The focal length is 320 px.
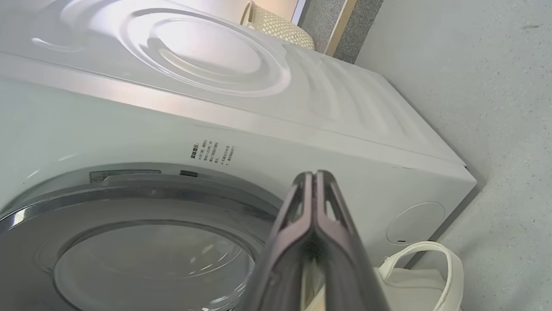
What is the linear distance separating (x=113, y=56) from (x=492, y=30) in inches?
26.23

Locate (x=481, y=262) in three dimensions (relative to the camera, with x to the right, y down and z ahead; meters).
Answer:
(0.350, 0.185, 0.515)

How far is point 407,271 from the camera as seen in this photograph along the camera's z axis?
1.709 feet

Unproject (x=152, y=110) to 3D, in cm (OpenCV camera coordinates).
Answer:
(-13.8, -5.0, 37.2)

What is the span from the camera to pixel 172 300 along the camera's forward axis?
2.167 ft

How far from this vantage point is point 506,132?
0.510m

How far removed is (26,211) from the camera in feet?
1.287

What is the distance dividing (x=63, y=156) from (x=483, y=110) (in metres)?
0.672

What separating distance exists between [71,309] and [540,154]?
82.2cm

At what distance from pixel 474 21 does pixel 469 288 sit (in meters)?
0.539

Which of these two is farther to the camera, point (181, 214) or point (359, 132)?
point (359, 132)

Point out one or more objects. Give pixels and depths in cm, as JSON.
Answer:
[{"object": "pale woven container", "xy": [279, 23], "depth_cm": 104.0}]

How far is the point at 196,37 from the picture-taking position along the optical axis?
0.549m

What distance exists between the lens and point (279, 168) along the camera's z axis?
1.455ft

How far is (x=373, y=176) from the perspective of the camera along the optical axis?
1.559ft

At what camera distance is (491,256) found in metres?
0.498

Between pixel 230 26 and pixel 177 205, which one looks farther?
pixel 230 26
